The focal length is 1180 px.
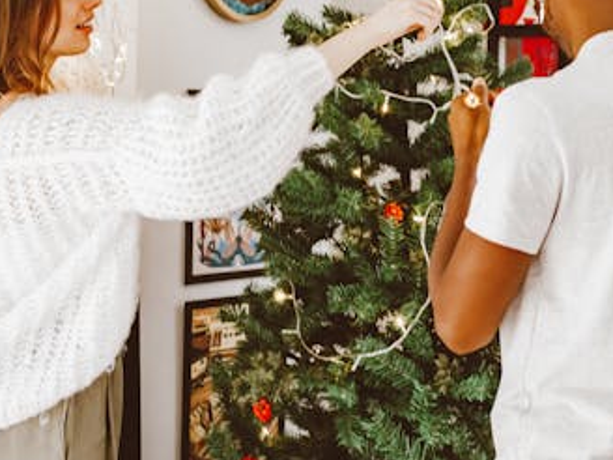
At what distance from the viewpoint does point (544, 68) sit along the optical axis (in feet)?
10.1

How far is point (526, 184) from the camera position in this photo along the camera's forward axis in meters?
1.34

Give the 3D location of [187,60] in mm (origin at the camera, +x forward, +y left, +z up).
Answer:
(2911, 293, 418)

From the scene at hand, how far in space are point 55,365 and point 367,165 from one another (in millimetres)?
583

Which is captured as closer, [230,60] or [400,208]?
[400,208]

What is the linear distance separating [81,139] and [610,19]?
78 cm

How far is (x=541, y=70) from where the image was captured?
3084 mm

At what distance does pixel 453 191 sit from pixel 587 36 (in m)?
0.27

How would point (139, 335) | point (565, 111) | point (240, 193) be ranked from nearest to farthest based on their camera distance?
point (565, 111) → point (240, 193) → point (139, 335)

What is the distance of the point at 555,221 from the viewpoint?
4.50 feet

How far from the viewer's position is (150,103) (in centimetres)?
175

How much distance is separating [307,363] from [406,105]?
1.57 feet

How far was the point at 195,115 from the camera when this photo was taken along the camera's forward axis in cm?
173

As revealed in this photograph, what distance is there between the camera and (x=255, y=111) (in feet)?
5.69

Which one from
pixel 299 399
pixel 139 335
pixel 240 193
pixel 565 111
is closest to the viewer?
pixel 565 111

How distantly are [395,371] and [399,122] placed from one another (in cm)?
40

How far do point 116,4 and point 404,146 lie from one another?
1.15m

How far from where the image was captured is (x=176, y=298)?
2.97 meters

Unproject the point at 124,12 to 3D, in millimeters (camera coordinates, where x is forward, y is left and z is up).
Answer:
(2810, 435, 520)

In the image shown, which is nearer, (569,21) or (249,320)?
(569,21)

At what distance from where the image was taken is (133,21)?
111 inches

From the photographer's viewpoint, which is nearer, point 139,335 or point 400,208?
point 400,208

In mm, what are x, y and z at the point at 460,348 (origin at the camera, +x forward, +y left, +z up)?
(1489, -193, -148)
